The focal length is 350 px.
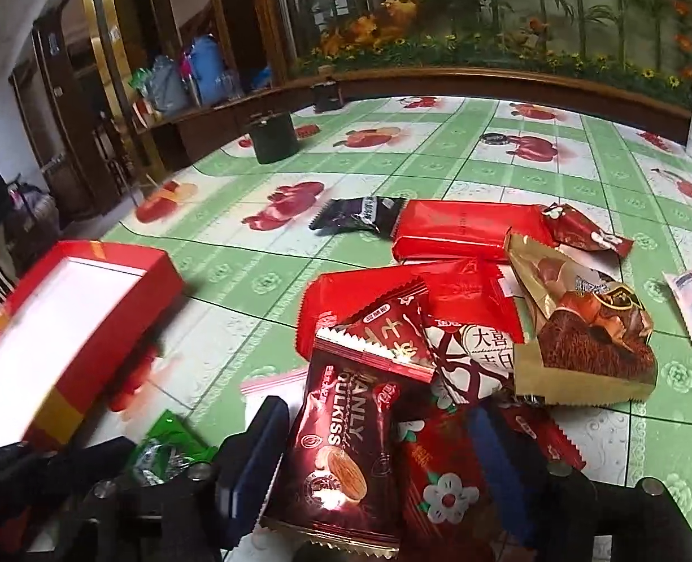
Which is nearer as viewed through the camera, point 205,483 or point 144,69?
point 205,483

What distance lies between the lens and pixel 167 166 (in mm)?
1933

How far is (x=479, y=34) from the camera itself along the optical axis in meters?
0.966

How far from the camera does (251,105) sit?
138.4cm

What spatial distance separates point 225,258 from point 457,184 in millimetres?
206

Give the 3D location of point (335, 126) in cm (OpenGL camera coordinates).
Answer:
(-2.0, 24.2, -50.8)

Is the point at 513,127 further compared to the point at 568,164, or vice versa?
the point at 513,127

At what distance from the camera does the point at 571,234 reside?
191 mm

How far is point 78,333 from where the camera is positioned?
0.701 ft

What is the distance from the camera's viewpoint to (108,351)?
173 millimetres

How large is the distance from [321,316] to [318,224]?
99 millimetres

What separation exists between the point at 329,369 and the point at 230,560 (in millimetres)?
91

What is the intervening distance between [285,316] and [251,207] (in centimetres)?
16.8

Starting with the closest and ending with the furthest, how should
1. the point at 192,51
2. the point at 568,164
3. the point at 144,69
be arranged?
the point at 568,164 → the point at 192,51 → the point at 144,69

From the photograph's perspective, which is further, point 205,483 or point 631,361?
point 631,361

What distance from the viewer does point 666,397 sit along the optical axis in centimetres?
10.7

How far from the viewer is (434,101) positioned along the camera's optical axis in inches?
21.53

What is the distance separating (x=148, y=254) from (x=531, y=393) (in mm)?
247

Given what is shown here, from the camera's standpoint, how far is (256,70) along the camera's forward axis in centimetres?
144.3

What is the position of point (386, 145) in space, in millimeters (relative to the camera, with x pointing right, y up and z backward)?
(45, 164, -395)

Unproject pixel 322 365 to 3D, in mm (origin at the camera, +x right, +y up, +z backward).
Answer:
(-9, -30, -122)

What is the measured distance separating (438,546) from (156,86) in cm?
202.5

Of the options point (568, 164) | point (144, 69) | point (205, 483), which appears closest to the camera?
point (205, 483)
